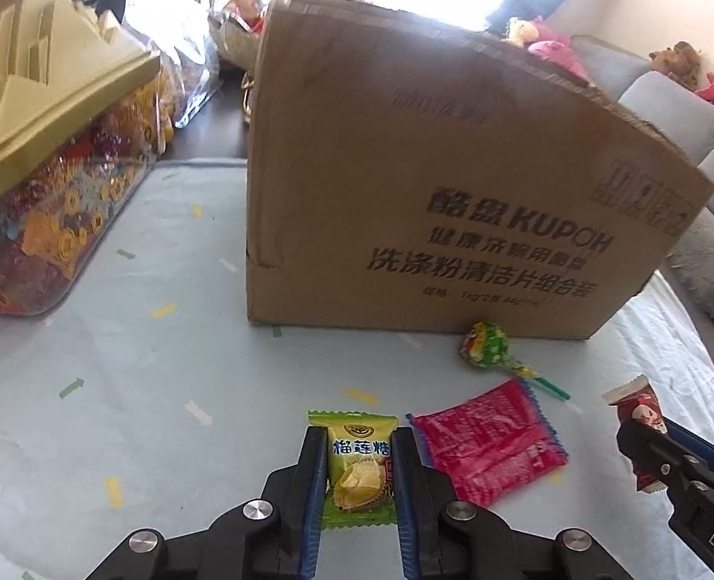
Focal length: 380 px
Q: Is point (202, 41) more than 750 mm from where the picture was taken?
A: No.
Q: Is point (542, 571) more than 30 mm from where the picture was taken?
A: Yes.
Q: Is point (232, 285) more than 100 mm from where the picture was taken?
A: Yes.
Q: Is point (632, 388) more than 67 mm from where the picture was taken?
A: Yes.
